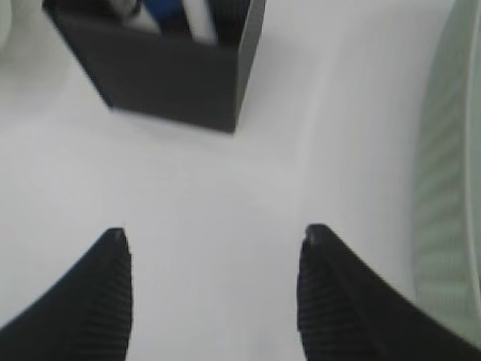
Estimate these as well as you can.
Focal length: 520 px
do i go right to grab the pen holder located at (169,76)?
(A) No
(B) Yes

A

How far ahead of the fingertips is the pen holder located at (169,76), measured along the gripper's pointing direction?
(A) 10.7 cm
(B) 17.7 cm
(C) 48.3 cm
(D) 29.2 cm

A

